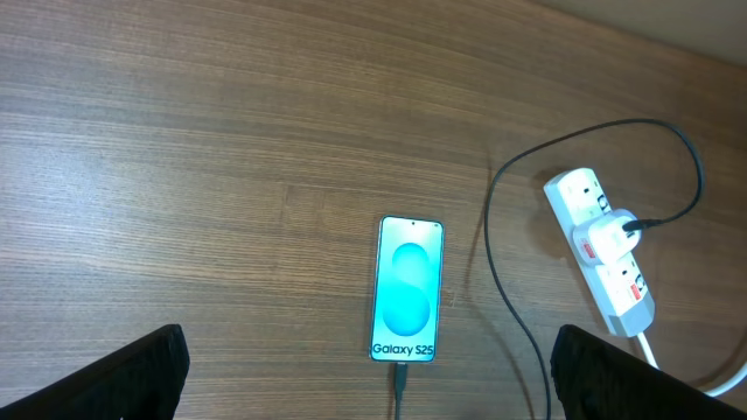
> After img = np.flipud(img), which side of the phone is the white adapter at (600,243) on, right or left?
right
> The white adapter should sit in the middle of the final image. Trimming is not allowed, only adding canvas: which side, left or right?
right
